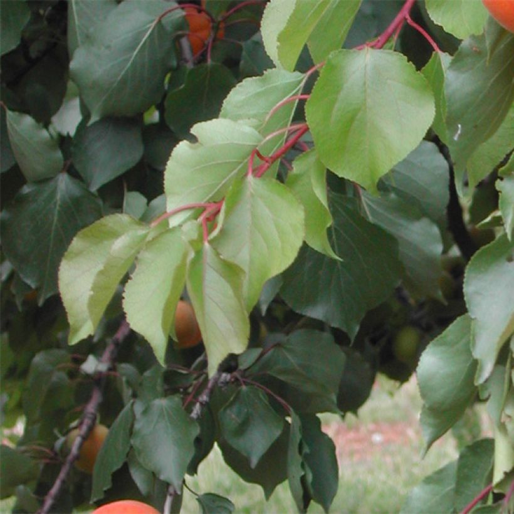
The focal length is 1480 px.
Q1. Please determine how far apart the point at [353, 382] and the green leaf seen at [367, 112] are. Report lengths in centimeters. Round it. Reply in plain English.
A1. The segment joining the point at [353, 382] and the green leaf seen at [367, 112] has a length of 58 centimeters.

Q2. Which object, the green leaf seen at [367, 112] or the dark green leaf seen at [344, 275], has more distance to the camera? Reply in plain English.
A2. Between the green leaf seen at [367, 112] and the dark green leaf seen at [344, 275], the object deeper in the scene is the dark green leaf.

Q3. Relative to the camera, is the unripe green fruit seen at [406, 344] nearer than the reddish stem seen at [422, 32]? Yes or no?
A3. no

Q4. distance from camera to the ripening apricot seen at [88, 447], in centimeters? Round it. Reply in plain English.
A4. The ripening apricot seen at [88, 447] lies at roughly 128 centimeters from the camera.

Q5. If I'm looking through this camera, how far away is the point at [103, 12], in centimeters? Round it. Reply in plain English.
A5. The depth of the point at [103, 12] is 117 centimeters.

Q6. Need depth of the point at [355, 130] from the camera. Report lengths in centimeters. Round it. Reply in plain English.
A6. In camera coordinates, the point at [355, 130] has a depth of 75 centimeters.

